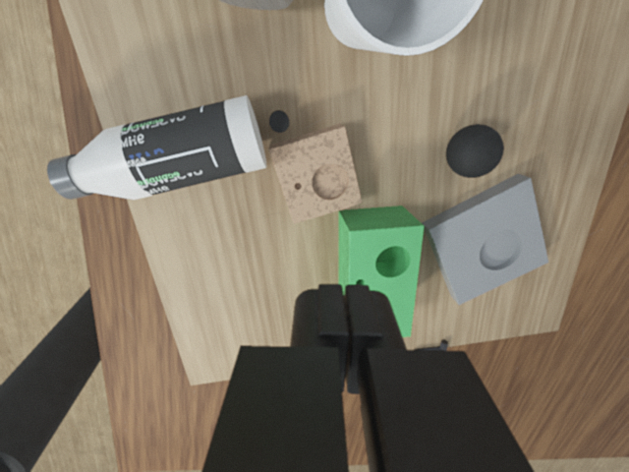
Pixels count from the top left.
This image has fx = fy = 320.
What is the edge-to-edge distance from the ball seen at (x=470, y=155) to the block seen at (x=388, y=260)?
about 5 cm

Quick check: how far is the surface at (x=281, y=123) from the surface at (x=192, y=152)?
about 7 cm

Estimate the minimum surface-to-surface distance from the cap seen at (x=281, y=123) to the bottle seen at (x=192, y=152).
about 1 cm

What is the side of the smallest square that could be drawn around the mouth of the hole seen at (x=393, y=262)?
about 3 cm

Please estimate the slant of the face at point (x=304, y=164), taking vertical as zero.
about 90°

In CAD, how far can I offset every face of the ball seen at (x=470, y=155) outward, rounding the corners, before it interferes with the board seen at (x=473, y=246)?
about 3 cm

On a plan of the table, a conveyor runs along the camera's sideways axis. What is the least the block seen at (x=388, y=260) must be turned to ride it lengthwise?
about 88°

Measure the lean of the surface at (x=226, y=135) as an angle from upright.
about 77°

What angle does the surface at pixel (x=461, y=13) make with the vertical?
about 8°

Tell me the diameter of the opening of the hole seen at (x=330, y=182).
about 3 cm

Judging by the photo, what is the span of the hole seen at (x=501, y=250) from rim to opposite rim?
about 4 cm

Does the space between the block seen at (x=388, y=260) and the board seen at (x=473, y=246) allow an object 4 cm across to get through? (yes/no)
no

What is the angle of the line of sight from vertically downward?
about 26°

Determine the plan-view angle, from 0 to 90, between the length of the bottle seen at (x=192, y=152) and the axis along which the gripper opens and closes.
about 14°

